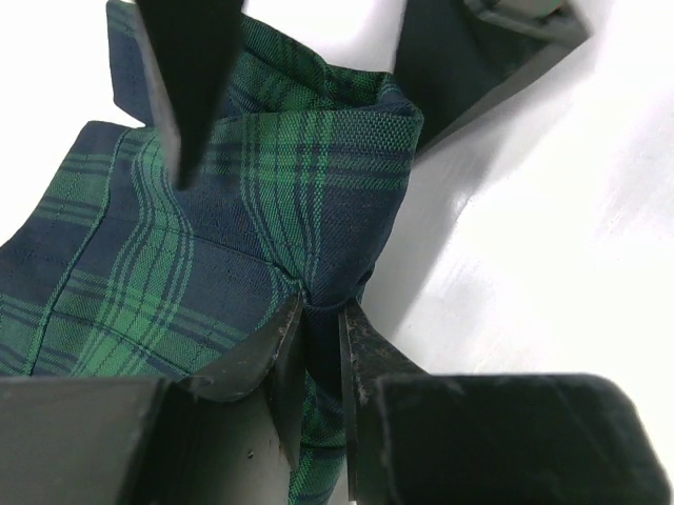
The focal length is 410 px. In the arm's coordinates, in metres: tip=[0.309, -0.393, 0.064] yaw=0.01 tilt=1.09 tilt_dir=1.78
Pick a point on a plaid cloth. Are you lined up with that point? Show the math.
Plaid cloth: pixel (211, 242)
Where the gripper would land if lowered vertically: (361, 307)
Offset right in the image: about -0.049 m
Offset up in the image: about 0.026 m
Image right, in the arm's axes = (cos(yaw), sin(yaw)) = (cos(0.01), sin(0.01)) = (1.000, 0.010)
Image up, in the arm's axes = (-sin(yaw), cos(yaw)) = (-0.010, 1.000)
Move = offset right * image right + offset up * image up = -0.049 * (1.000, 0.010) + 0.026 * (-0.010, 1.000) = (-0.049, 0.026) m
Target = tip + move = (0.309, -0.393) + (-0.049, 0.026) = (0.260, -0.367) m
Distance to move = sqrt((-0.049)^2 + 0.026^2) = 0.055 m
Lined up (within 0.02 m)? 0.055 >= 0.02, so no
